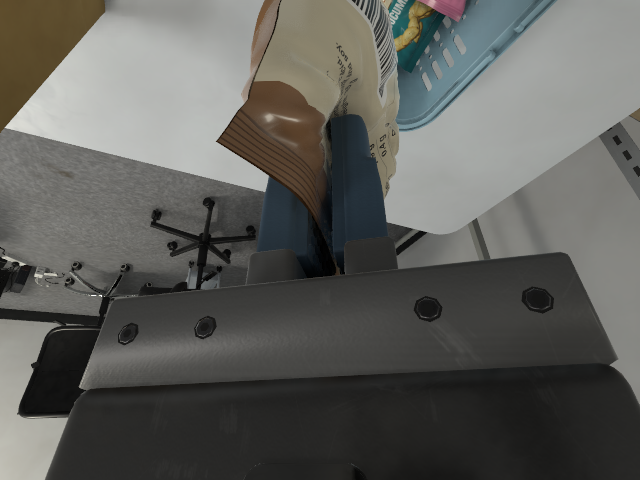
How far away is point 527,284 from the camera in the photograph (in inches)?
2.38

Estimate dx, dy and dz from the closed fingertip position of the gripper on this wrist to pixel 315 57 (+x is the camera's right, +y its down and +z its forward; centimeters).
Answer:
(-0.6, -1.6, -4.3)

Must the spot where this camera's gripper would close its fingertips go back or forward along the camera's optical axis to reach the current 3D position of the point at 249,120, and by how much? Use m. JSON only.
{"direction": "back", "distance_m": 0.058}

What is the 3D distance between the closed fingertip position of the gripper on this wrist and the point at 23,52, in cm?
33.5

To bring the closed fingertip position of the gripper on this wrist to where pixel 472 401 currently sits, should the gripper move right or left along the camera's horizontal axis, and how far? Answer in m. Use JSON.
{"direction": "right", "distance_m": 0.018}

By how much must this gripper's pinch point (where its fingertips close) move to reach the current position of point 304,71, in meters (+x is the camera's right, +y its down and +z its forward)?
(-0.008, -0.008, -0.053)

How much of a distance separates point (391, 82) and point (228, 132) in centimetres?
9.5

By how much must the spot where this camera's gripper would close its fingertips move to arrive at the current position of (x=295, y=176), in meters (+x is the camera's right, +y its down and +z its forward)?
(-0.010, 0.015, -0.052)

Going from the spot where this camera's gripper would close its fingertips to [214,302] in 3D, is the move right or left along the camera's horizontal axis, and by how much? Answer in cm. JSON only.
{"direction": "left", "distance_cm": 2.7}

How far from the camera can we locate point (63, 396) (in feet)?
6.698

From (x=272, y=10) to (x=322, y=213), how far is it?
5.5 cm

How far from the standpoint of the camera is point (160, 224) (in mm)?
1970

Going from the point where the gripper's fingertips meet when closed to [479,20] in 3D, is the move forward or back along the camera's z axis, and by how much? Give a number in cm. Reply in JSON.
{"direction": "forward", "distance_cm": 23.3}

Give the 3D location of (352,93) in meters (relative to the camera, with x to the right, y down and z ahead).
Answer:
(0.010, -0.046, 0.111)

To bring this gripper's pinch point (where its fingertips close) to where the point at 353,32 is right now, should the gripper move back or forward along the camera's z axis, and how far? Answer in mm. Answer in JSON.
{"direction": "back", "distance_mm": 30}

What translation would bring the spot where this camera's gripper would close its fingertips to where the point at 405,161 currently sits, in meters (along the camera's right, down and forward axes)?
(0.155, -0.118, 0.523)

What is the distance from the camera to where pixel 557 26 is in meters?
0.448

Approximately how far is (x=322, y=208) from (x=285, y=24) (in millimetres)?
45

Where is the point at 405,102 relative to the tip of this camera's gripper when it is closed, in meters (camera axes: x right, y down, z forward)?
(0.101, -0.141, 0.304)

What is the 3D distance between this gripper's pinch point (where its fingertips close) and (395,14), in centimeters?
33.8
